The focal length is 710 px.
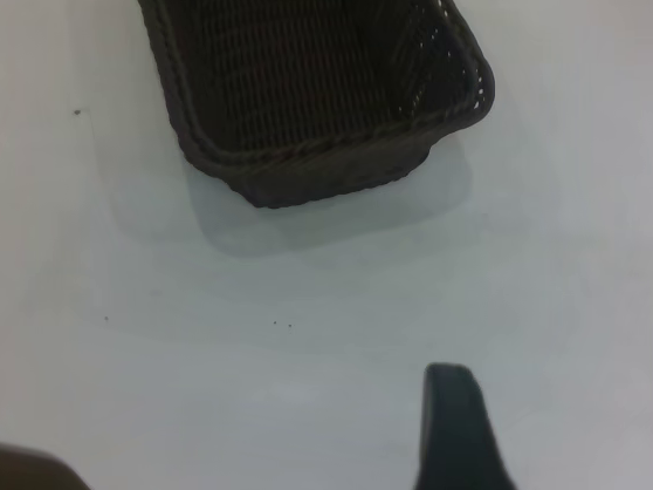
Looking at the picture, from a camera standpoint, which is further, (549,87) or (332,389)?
(549,87)

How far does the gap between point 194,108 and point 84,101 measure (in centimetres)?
16.1

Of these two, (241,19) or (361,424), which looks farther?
(241,19)

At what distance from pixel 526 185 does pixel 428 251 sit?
0.308 feet

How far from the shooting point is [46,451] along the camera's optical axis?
41.0cm

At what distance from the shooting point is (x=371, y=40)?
0.553 meters

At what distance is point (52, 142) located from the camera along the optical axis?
515mm

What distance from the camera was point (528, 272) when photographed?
1.600 ft

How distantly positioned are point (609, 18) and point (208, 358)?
1.455ft

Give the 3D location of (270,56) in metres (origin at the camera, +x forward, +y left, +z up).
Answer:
(0.552, 0.043, 0.146)

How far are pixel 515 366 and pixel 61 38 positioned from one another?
0.422m

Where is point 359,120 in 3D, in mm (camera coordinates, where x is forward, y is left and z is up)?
(527, -25, 93)

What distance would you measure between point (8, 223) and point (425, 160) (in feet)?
0.948

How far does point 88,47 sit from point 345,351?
0.319 meters

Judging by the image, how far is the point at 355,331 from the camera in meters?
0.458

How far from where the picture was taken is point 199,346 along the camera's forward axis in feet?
1.467

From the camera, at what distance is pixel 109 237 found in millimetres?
481

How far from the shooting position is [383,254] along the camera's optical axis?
487 millimetres

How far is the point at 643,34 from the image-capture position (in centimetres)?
60.7

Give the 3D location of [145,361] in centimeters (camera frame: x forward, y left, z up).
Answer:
(44.0, 11.2, -7.2)
